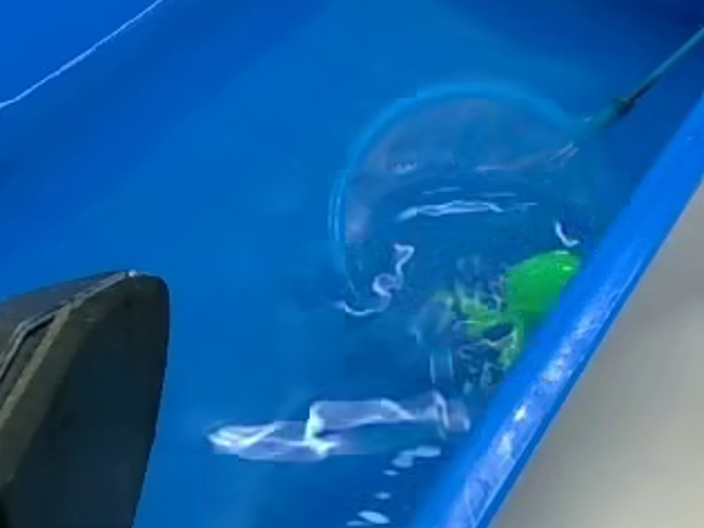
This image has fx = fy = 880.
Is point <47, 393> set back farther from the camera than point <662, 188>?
no
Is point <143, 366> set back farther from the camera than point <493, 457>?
no
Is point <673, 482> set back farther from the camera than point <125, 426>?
yes
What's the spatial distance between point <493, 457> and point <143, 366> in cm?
approx. 6.3 cm
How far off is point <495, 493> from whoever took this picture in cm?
approx. 13.0 cm
